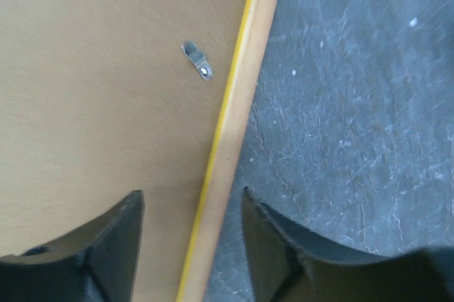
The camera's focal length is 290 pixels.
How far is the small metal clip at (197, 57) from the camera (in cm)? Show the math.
Real size ≈ 2.5 cm
Edges: (185, 41), (212, 77)
Size in pixels = √((212 - 185)² + (77 - 41)²) = 45 px
Depth = focal length × real size / size in pixels = 290 × 2.5 / 45 = 16.1 cm
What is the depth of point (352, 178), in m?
0.225
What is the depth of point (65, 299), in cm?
6.0
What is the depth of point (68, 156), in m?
0.163
